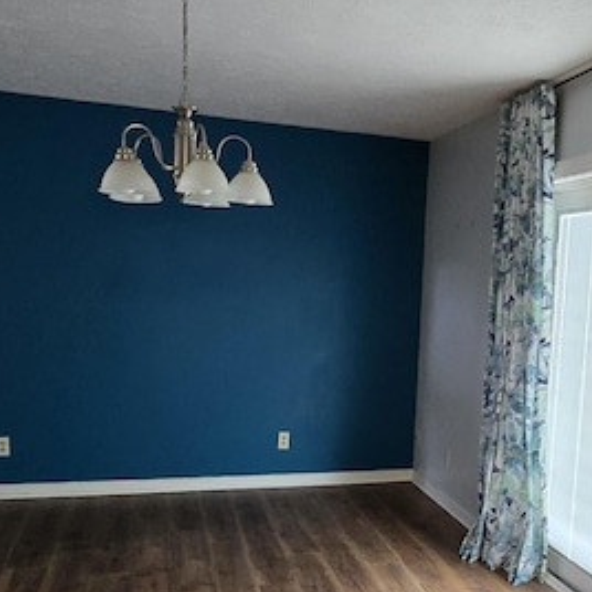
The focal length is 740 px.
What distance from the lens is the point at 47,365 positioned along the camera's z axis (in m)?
5.12

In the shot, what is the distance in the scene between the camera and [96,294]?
5.16 metres

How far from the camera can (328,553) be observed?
4.00m

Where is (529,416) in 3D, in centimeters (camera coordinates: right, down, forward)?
(118, 61, 358)

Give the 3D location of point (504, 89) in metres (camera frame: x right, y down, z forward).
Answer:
(1.10, -1.07, 3.90)

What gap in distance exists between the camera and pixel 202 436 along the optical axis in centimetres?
527

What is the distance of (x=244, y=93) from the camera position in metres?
4.51

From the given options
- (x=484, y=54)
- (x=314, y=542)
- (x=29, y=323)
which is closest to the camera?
(x=484, y=54)

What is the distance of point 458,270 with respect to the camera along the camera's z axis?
479 cm

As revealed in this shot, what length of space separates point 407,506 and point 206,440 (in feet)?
4.86

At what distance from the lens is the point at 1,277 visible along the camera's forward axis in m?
5.06

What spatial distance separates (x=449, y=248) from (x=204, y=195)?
2.69 m

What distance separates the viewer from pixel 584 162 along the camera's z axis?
3.34 meters

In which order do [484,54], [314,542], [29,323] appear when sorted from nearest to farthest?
[484,54], [314,542], [29,323]

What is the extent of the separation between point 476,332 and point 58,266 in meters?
2.69

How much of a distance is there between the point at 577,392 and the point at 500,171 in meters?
1.31

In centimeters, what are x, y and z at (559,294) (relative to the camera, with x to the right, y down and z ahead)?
(136, -1, 367)

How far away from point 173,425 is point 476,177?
2.62m

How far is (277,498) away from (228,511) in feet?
1.40

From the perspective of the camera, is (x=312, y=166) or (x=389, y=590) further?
(x=312, y=166)

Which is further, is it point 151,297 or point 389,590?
point 151,297

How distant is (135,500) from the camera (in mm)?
5055

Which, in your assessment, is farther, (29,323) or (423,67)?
(29,323)
